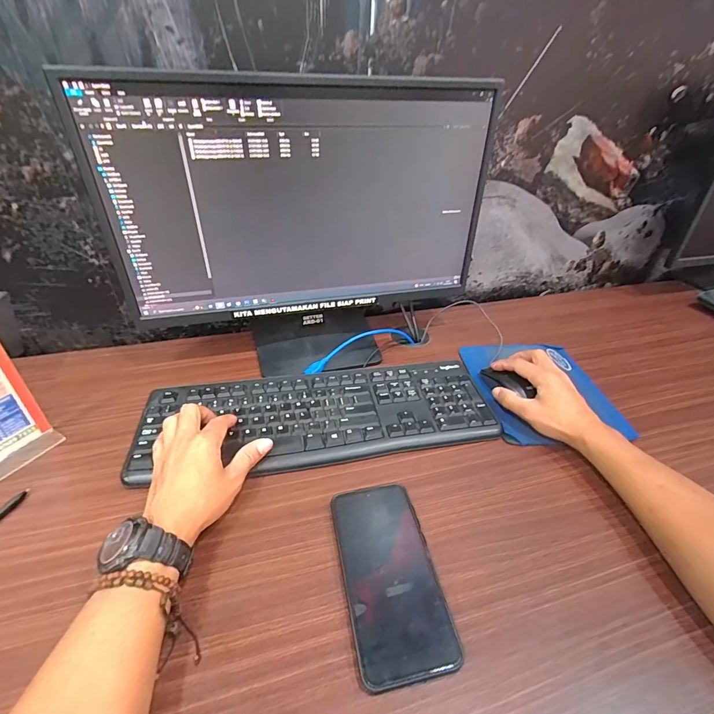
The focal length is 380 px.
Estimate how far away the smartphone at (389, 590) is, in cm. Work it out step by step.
Edges: (369, 487), (417, 683)
Real size across the view ≈ 17.9 cm
Size in the image = √((417 - 369)² + (683 - 487)²) = 202 px
Depth = focal length · real size / size in the image = 380 · 17.9 / 202 = 33.7 cm
